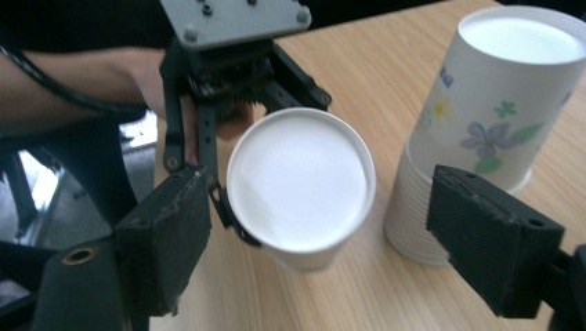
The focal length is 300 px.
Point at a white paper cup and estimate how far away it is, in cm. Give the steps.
Position in the image: (301, 177)
Opposite edges: (242, 138), (356, 228)
Span in pixels = sqrt((356 - 242)^2 + (228 - 138)^2) = 145 px
Physical span: about 5.8 cm
Distance from the camera = focal length * physical span / span in pixels = 300 * 5.8 / 145 = 12.0 cm
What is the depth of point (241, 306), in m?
0.239
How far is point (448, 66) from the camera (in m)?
0.146
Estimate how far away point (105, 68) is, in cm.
26.5
